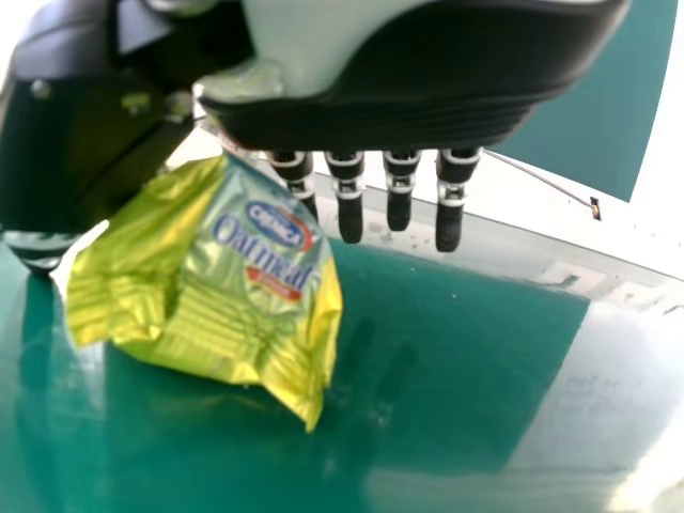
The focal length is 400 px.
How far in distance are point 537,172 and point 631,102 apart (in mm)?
254

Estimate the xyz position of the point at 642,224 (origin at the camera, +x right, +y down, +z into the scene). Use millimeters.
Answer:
(519, -44, 660)

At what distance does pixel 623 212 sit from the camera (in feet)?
2.165

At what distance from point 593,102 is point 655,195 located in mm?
250

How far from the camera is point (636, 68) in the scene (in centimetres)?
60.7

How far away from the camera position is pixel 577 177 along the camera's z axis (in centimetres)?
66.4

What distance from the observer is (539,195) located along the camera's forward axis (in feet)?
1.967

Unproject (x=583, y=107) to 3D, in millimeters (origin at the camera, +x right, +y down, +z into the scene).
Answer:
(374, -247, 622)

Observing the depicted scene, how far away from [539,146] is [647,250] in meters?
0.279

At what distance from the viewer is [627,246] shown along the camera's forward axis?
0.615 m

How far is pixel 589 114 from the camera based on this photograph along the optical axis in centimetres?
62.8

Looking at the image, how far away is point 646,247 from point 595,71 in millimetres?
331

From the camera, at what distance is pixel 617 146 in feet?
2.145

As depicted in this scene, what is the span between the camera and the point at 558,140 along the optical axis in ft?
2.090

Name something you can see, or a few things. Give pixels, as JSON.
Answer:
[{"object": "packet", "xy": [251, 273]}]
